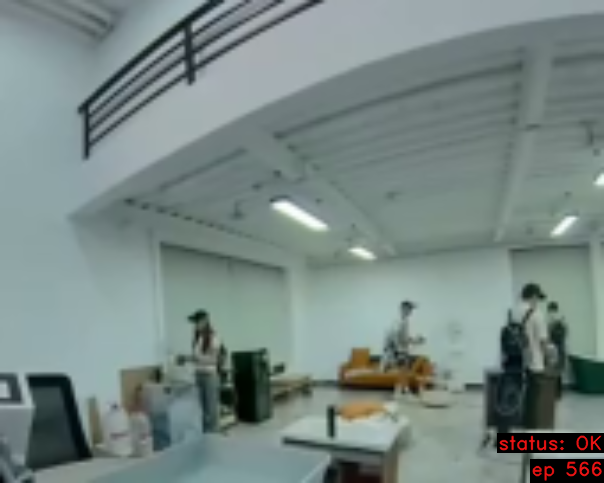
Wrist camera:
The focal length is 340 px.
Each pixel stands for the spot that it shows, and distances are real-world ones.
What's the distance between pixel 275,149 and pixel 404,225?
3.21 meters
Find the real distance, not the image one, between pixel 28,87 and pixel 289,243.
4.65 meters
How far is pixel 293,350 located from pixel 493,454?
3.83 meters
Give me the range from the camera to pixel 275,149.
2.88 meters
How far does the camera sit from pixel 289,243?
6.41 meters
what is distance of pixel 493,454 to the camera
2.90 meters
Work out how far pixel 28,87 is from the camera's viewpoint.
2.86 meters
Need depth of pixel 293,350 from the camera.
6.10 meters
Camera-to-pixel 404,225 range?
5.53 meters
